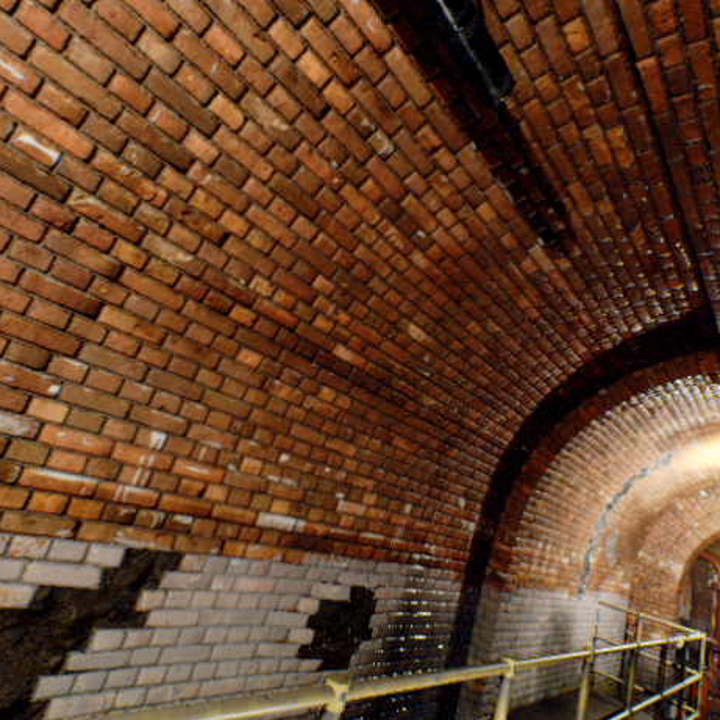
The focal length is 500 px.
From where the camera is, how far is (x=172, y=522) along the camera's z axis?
8.45 feet

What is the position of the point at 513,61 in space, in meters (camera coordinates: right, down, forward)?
(0.67, -1.31, 2.19)

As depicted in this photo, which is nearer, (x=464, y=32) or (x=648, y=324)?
(x=464, y=32)

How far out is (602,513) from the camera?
23.6ft

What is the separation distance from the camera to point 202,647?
8.97ft

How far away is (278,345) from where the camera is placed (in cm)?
284

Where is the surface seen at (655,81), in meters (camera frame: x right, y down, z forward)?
(1.26, -1.18, 2.10)

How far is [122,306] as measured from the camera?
2266mm

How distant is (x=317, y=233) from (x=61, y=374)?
1.35 m

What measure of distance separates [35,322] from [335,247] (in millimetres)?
1428

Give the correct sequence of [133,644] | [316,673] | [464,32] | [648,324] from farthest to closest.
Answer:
[648,324] → [316,673] → [133,644] → [464,32]

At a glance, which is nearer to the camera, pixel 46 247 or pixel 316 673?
pixel 46 247

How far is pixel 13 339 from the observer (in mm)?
2022

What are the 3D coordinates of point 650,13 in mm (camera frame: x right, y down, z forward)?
(1088, -1297, 1847)

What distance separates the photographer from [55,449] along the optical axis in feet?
7.12

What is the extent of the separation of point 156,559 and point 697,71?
10.7 feet

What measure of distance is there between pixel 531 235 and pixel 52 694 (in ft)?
11.2

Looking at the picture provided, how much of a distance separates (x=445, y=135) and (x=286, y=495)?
87.7 inches

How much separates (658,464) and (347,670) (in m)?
5.78

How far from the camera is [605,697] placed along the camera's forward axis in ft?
23.3

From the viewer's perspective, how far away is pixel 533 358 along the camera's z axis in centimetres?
416

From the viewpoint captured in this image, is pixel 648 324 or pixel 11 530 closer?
pixel 11 530

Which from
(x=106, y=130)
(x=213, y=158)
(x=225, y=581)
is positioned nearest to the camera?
(x=106, y=130)
